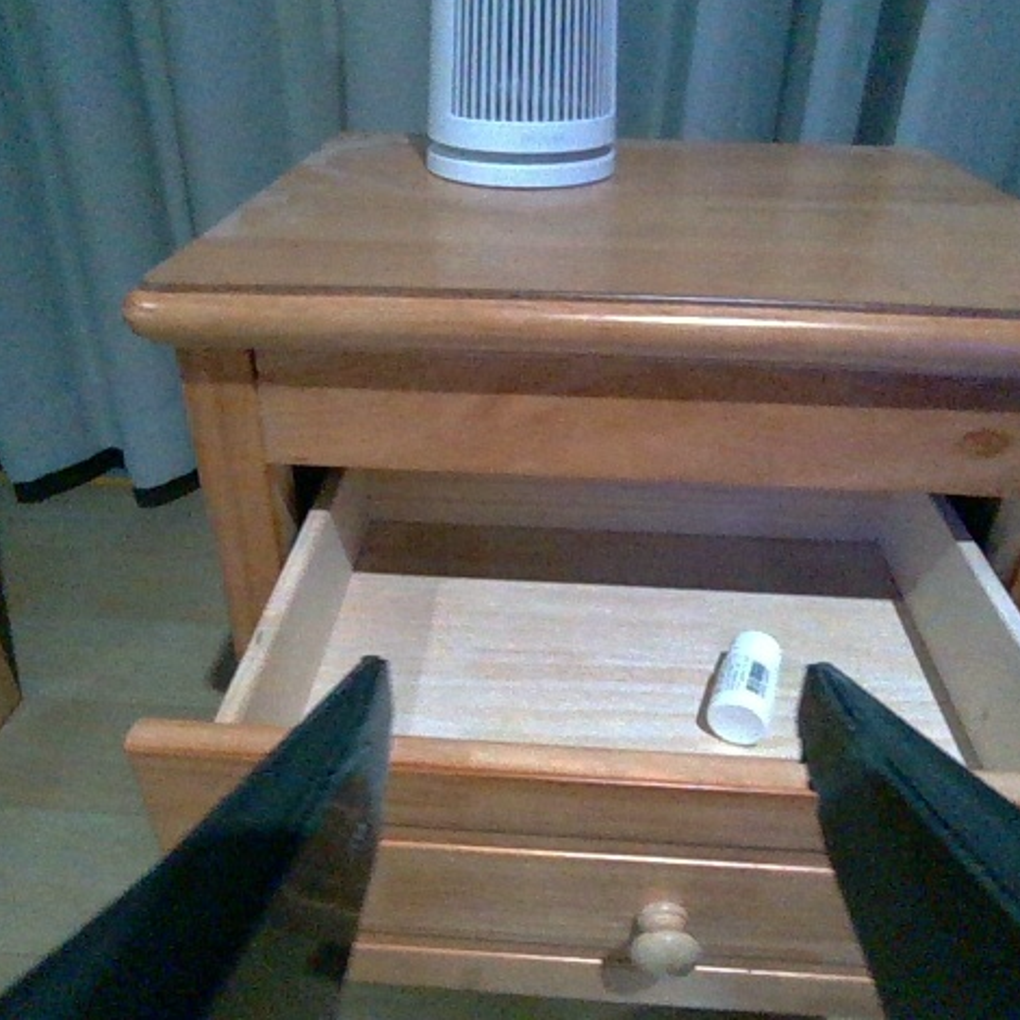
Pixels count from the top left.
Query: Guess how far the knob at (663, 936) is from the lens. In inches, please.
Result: 12.0 inches
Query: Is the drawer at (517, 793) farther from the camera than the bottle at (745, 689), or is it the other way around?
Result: The bottle
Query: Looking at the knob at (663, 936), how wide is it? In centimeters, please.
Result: 2.2 centimeters
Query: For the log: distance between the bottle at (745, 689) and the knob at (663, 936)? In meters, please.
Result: 0.143 meters
